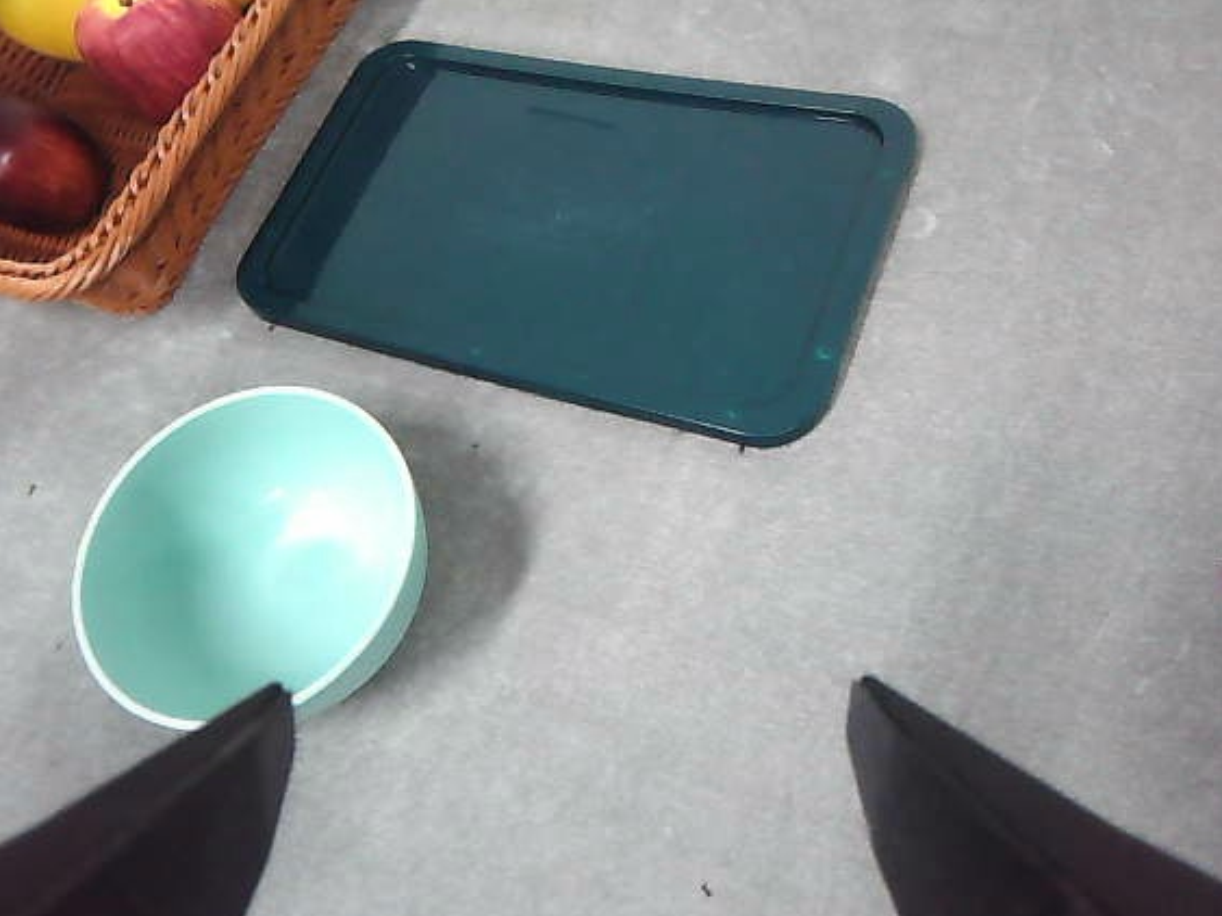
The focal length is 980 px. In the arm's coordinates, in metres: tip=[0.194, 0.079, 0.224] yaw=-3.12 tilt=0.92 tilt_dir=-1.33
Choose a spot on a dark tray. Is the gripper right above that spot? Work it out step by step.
Dark tray: at (584, 231)
Where the gripper would land: (746, 901)
Offset right in the picture ≈ -0.044 m
Offset up in the picture ≈ 0.260 m
Picture right, in the arm's axes = (cos(yaw), sin(yaw)) = (cos(-3.12), sin(-3.12)) = (-1.000, -0.022)
Picture up, in the arm's axes = (-sin(yaw), cos(yaw)) = (0.022, -1.000)
Move = offset right · picture right + offset up · picture up = -0.044 · (-1.000, -0.022) + 0.260 · (0.022, -1.000) = (0.050, -0.259) m
Target = tip + move = (0.194, 0.079) + (0.050, -0.259) = (0.244, -0.180) m
Distance to move = √(0.050² + (-0.259)²) = 0.264 m
Lined up (within 0.02 m)? 0.264 ≥ 0.02, so no
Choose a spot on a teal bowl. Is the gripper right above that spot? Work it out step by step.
Teal bowl: at (252, 550)
Where the gripper would land: (746, 901)
Offset right in the picture ≈ -0.180 m
Offset up in the picture ≈ 0.128 m
Picture right, in the arm's axes = (cos(yaw), sin(yaw)) = (cos(-3.12), sin(-3.12)) = (-1.000, -0.022)
Picture up, in the arm's axes = (-sin(yaw), cos(yaw)) = (0.022, -1.000)
Move = offset right · picture right + offset up · picture up = -0.180 · (-1.000, -0.022) + 0.128 · (0.022, -1.000) = (0.183, -0.124) m
Target = tip + move = (0.194, 0.079) + (0.183, -0.124) = (0.377, -0.045) m
Distance to move = √(0.183² + (-0.124)²) = 0.221 m
Lined up (within 0.02 m)? 0.221 ≥ 0.02, so no
